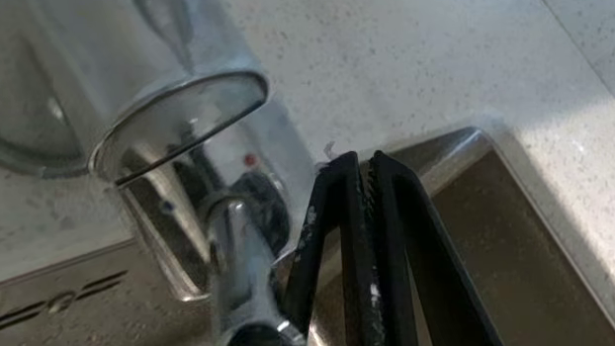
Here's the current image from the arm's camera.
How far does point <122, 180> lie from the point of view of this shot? 143 mm.
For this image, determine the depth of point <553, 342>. 368 mm.
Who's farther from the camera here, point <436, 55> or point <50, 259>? Point <436, 55>.
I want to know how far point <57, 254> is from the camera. 198 mm.
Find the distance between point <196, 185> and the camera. 139 mm.
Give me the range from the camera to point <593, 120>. 441 mm.
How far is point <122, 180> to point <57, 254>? 69 mm.
